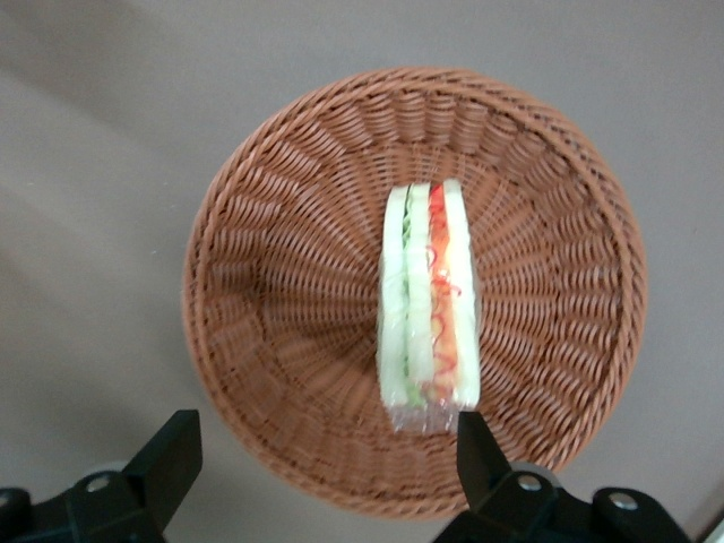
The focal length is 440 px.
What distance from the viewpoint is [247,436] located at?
11.51 inches

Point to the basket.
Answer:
(259,339)

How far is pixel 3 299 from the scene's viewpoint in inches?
13.44

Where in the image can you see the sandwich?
(431,299)

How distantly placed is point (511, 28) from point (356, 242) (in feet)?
0.606

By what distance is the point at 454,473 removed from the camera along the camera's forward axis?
309 millimetres

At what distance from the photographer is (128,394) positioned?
35.0cm

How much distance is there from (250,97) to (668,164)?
0.306 meters

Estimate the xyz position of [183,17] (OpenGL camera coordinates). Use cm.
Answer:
(-12.9, 18.4, -30.9)

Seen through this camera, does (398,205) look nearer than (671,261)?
Yes

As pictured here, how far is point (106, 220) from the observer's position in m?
0.331

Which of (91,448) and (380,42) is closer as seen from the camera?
(380,42)

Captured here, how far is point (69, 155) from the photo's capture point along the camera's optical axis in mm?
325

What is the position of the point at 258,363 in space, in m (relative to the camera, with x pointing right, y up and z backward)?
(-0.078, -0.063, -0.320)

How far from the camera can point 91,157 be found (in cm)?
32.4

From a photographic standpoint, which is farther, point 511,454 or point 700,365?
point 700,365

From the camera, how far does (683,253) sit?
0.324m

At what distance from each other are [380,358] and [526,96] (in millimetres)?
174

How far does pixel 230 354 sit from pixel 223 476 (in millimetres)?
125
